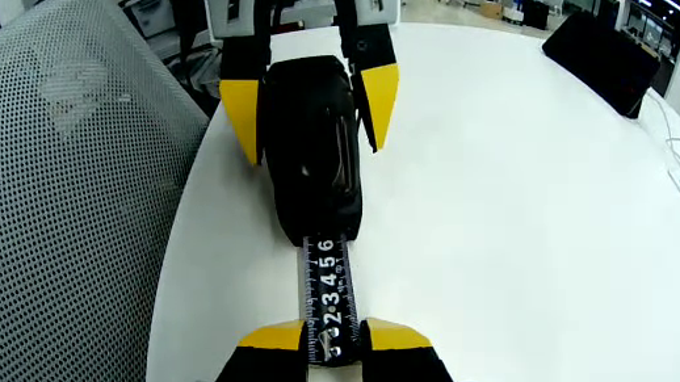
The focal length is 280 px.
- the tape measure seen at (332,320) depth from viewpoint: 11 cm
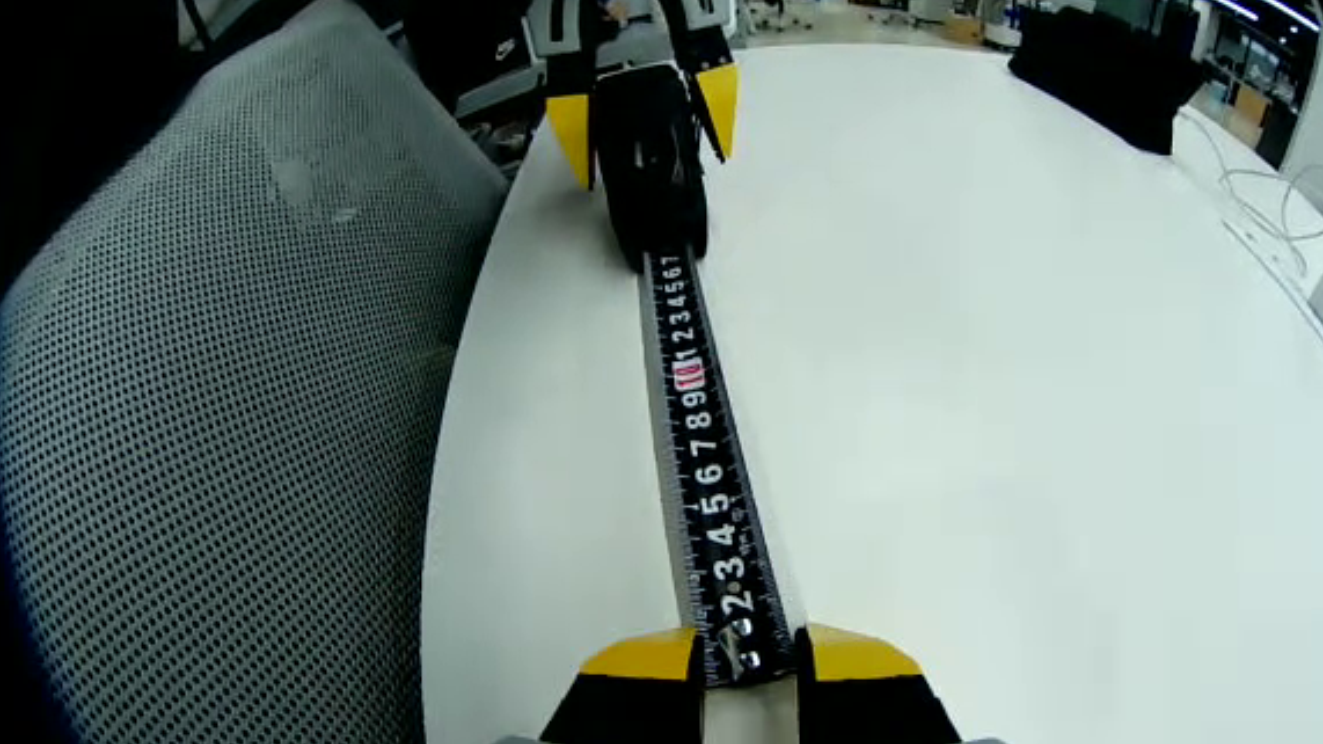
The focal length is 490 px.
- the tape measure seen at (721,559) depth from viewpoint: 13 cm
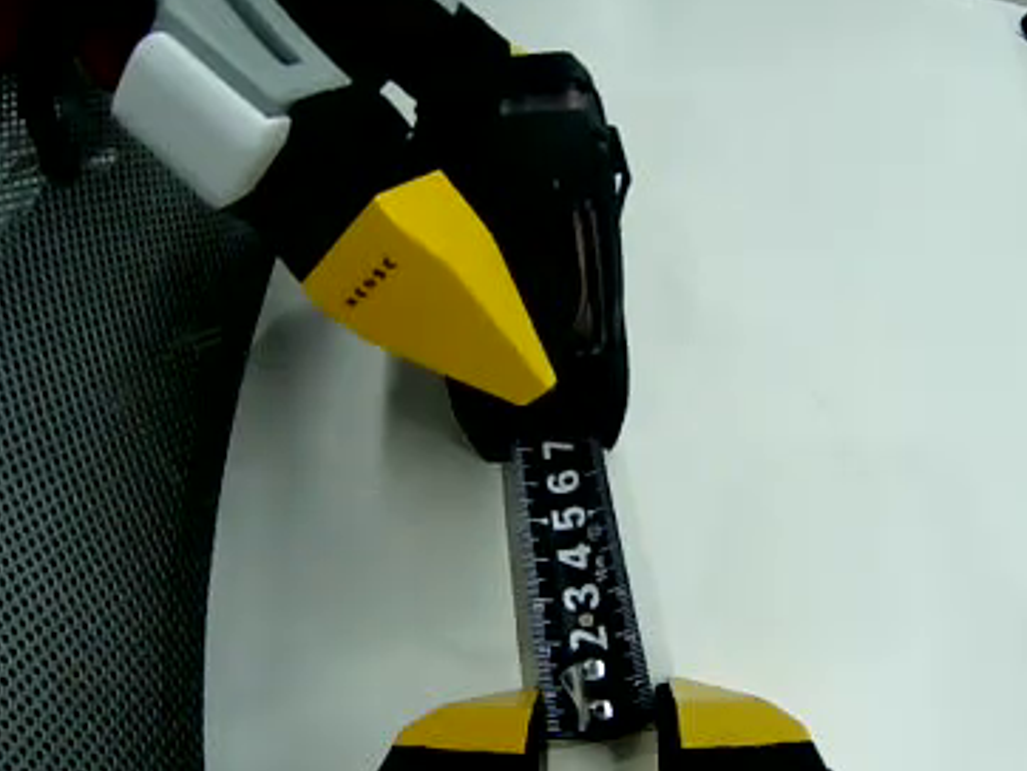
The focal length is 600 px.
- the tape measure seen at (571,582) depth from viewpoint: 13 cm
